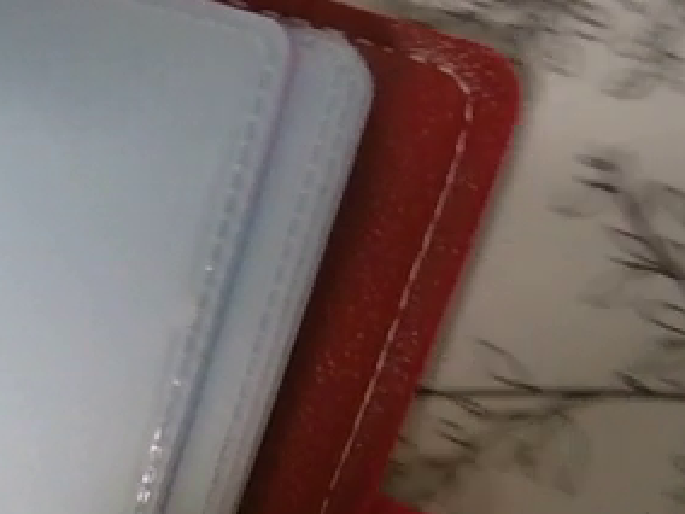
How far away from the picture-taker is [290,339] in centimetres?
8.3

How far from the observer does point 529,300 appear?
8.9 centimetres

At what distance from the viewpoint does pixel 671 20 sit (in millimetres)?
88

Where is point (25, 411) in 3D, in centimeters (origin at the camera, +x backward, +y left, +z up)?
(-8.4, 3.0, -1.4)

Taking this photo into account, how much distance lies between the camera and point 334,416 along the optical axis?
86 mm

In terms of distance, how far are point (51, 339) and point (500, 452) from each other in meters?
0.043

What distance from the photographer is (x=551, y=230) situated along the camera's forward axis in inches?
3.49

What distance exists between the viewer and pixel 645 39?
0.288ft

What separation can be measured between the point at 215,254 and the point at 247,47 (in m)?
0.018

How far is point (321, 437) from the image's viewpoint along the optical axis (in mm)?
86

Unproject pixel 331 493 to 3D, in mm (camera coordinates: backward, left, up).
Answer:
(-86, 1, -22)

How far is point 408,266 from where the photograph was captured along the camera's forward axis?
0.086 meters

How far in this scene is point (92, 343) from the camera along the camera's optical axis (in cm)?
8.3

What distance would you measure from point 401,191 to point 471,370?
1.8 cm

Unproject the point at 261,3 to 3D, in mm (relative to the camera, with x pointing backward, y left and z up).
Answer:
(-91, 8, 24)

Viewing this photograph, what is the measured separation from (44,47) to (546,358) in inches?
2.09

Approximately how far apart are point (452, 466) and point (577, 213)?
0.026 m

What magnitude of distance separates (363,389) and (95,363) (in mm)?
24
